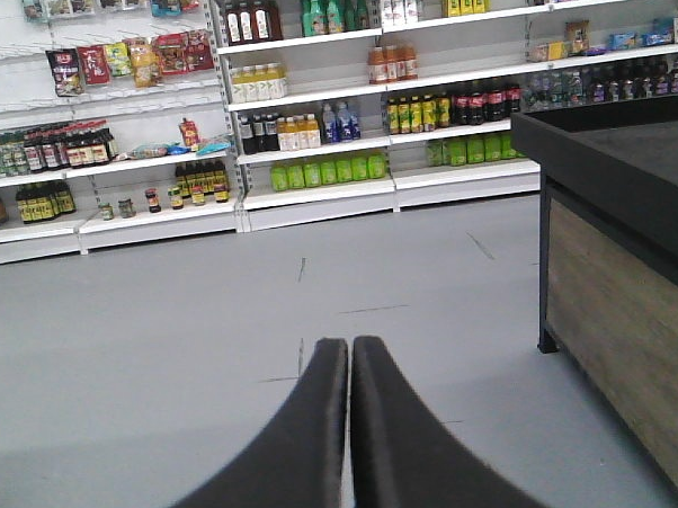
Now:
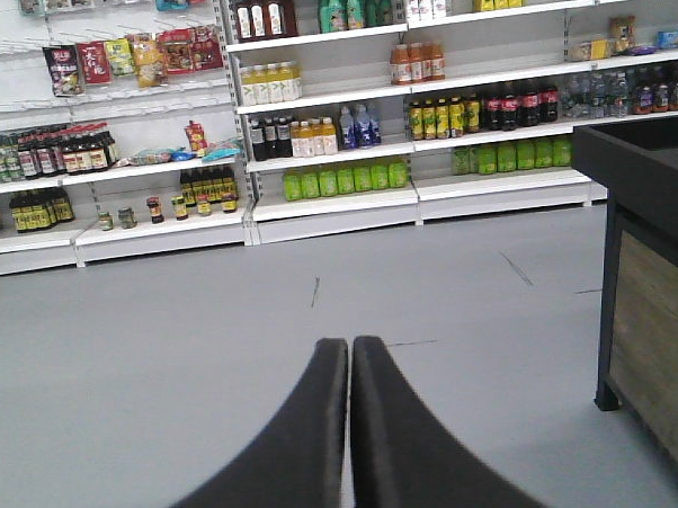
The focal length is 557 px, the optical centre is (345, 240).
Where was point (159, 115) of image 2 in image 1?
[155, 113]
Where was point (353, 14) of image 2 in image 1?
[332, 19]
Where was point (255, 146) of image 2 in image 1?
[244, 141]
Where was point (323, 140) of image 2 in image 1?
[308, 134]
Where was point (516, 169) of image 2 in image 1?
[484, 160]
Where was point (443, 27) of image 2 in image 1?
[414, 31]
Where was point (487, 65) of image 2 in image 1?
[456, 66]
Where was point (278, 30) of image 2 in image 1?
[265, 35]
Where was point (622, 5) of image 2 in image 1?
[575, 10]
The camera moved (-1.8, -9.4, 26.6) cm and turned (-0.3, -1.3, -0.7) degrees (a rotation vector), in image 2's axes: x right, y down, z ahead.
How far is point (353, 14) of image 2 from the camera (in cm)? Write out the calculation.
In image 1: (332, 19)
Lens distortion: small
Corrected for the turn = (332, 19) rotated by (0.3, 1.3, 0.7) degrees = (347, 16)
Disparity in x = 347 - 353 = -6 px, too small to triangulate
Depth by eye: about 269.0 cm
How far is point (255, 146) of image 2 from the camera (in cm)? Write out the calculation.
In image 1: (244, 141)
Lens distortion: small
Corrected for the turn = (244, 141) rotated by (0.3, 1.3, 0.7) degrees = (258, 137)
Disparity in y = 137 - 146 = -9 px, too small to triangulate
Depth by eye: about 296.5 cm
